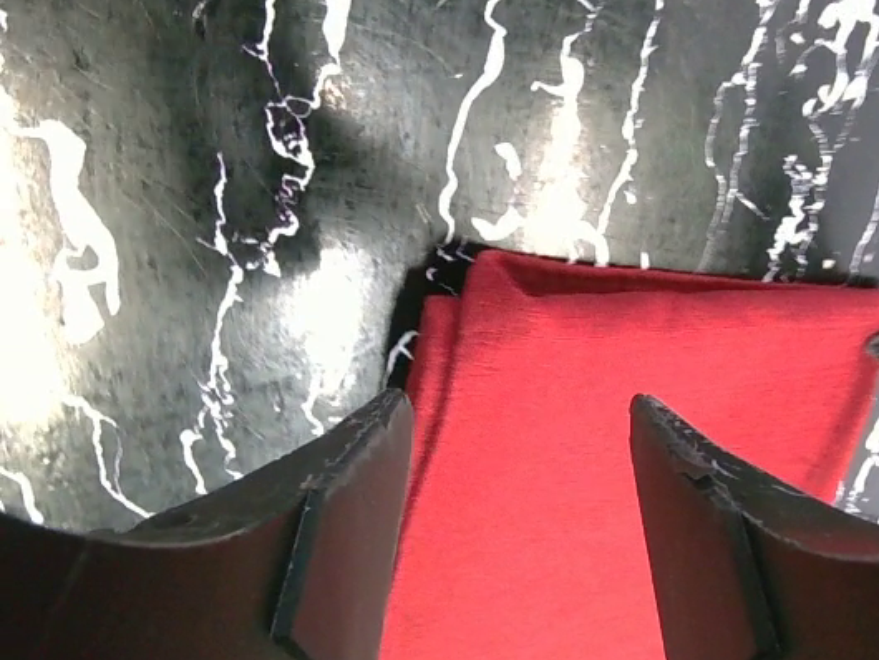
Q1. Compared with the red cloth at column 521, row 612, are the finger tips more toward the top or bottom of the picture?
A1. top

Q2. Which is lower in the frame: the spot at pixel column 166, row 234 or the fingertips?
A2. the fingertips

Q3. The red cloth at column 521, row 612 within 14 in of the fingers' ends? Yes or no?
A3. yes

